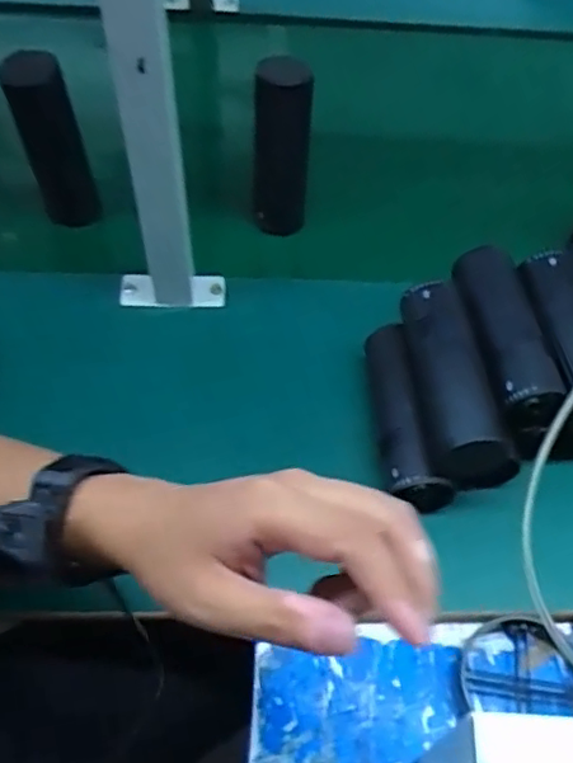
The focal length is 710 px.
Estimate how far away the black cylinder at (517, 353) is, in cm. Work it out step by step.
Edges: (465, 253), (538, 447)
True span ≈ 17.0 cm
Span in the image = √((538 − 465)² + (447 − 253)²) = 207 px
Distance = focal length × true span ÷ span in the image = 710 × 17.0 ÷ 207 = 58.3 cm
